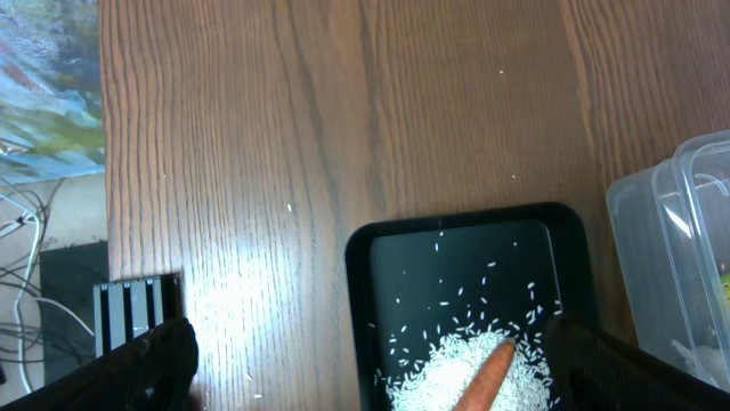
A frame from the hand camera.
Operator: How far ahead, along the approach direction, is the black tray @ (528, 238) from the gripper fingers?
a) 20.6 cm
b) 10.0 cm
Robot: a
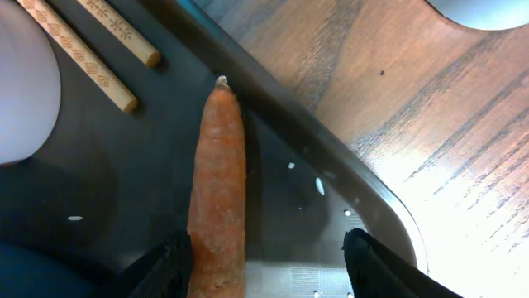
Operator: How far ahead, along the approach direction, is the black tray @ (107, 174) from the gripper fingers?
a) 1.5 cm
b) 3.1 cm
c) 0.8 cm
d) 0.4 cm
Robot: b
